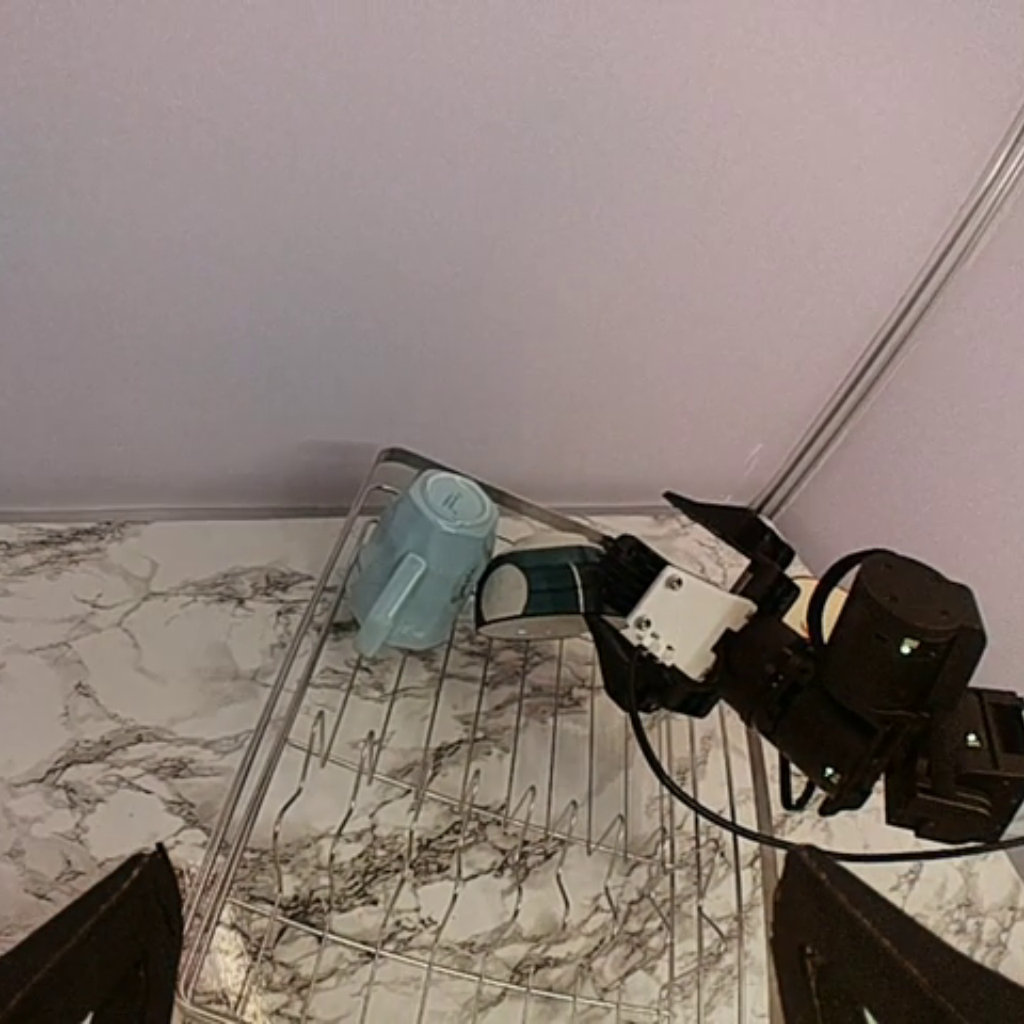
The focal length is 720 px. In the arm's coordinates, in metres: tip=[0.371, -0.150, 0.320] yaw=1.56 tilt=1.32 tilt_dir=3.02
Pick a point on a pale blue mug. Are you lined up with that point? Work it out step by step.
Pale blue mug: at (427, 549)
Going straight down, the gripper lands: below the image
Offset right in the image ~ 0.051 m
Offset up in the image ~ 0.295 m
Image right, in the arm's axes = (cos(yaw), sin(yaw)) = (cos(1.56), sin(1.56)) = (0.011, 1.000)
Image up, in the arm's axes = (-sin(yaw), cos(yaw)) = (-1.000, 0.011)
Move = offset right * image right + offset up * image up = 0.051 * (0.011, 1.000) + 0.295 * (-1.000, 0.011) = (-0.294, 0.054) m
Goal = tip + move = (0.371, -0.150) + (-0.294, 0.054) = (0.077, -0.096) m
Length of the move = sqrt((-0.294)**2 + 0.054**2) = 0.299 m
Lined up (within 0.02 m)? 0.299 >= 0.02, so no
